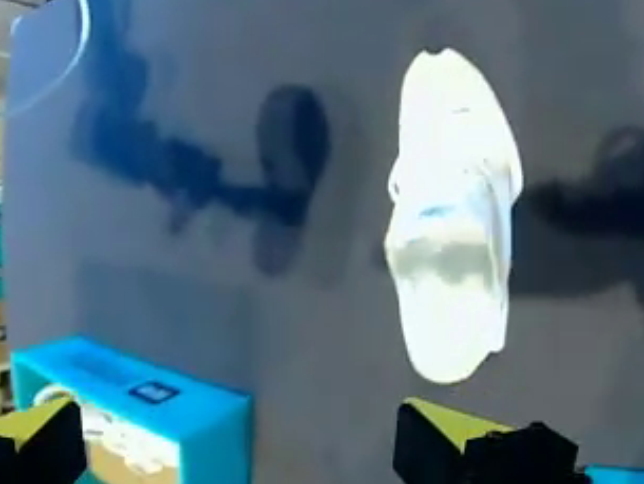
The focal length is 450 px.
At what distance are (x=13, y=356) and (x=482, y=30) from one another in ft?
2.497

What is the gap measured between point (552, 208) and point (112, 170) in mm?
583

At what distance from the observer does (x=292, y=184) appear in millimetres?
492

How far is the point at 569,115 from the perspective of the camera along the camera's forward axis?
0.367 meters

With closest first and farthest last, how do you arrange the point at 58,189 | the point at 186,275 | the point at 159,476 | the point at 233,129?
the point at 233,129
the point at 186,275
the point at 159,476
the point at 58,189

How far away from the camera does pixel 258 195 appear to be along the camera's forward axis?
51.1 centimetres

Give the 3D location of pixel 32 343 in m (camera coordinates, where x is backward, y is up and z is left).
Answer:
(-0.758, -0.214, 0.582)

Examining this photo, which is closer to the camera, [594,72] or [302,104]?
[594,72]

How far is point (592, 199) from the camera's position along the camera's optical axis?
1.198 ft

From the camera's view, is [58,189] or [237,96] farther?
[58,189]

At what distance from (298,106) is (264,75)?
0.201 ft

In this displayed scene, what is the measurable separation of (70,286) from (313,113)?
0.518 meters

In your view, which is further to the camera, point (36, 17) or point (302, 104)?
point (36, 17)

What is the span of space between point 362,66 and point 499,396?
1.203ft

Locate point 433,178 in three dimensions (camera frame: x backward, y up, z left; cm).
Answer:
(-32.6, 4.6, -8.5)

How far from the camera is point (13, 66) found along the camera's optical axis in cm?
73.7

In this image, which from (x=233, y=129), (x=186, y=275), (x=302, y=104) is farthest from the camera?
(x=186, y=275)

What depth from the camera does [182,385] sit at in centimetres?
54.7

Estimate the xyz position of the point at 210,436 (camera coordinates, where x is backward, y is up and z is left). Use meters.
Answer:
(-0.456, -0.219, 0.119)

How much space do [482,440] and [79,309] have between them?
744mm

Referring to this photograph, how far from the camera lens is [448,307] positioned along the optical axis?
0.351 m

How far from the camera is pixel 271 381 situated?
522 mm

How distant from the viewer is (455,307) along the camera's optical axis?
1.141 ft
